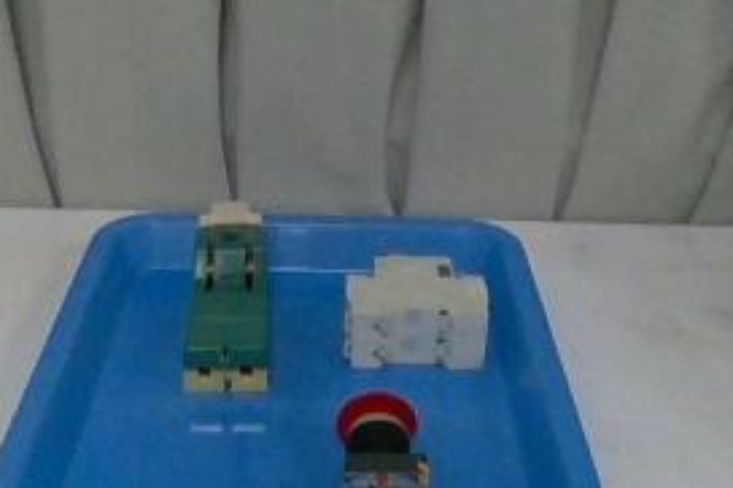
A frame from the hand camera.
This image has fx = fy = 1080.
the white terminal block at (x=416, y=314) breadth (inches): 2.9
